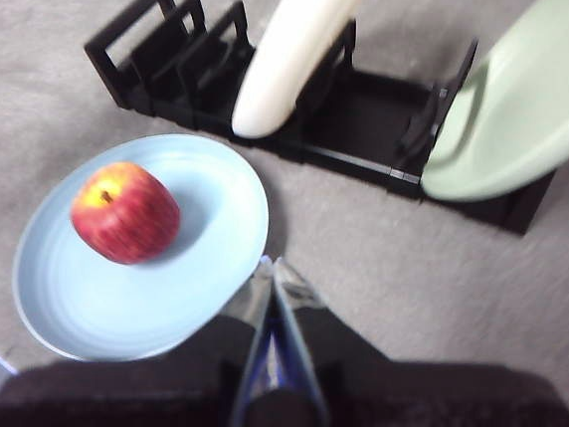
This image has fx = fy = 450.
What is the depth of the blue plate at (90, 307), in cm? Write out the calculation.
Physical span ≈ 19.8 cm
Opposite edges: (34, 335), (244, 160)
Apparent span = sqrt((244 - 34)^2 + (335 - 160)^2) = 273 px
Distance = focal length * physical span / apparent span = 450 * 19.8 / 273 = 32.6 cm
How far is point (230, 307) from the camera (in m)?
0.100
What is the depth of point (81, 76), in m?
0.516
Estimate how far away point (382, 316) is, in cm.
30.2
